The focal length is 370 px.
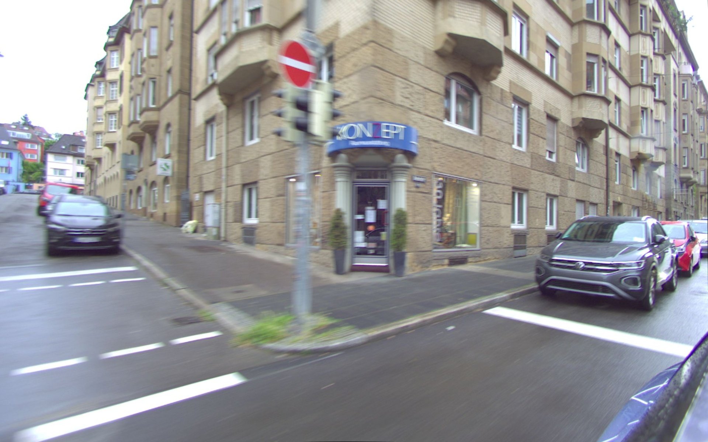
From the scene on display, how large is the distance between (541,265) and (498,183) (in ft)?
18.3

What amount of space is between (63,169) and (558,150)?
94.3 meters

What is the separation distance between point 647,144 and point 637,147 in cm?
68

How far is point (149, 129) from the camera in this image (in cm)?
2407

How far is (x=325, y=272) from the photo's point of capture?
342 inches

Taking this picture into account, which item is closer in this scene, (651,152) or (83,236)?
(83,236)

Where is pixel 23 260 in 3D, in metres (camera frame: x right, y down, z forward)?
(-8.24, 1.06, 9.24)

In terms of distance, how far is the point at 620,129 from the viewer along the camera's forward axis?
2156 centimetres

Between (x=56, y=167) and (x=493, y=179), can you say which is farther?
(x=56, y=167)

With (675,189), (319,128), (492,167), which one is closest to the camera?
(319,128)

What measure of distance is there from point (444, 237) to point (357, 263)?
3.36 metres

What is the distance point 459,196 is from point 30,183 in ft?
292

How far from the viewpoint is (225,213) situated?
14622 millimetres

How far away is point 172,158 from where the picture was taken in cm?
2095

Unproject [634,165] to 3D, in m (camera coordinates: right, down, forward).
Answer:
(18.11, -3.13, 23.27)

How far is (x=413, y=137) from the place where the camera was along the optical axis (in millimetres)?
8619

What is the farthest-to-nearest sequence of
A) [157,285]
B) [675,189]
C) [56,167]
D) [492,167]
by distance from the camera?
[56,167]
[675,189]
[492,167]
[157,285]

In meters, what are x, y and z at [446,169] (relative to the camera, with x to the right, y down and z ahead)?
(2.71, -1.27, 10.17)

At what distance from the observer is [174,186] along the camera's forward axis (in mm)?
20356

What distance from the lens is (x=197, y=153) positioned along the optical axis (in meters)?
17.4

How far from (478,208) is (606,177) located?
12.5 metres

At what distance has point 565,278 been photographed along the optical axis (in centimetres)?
643

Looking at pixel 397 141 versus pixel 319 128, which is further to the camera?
pixel 397 141
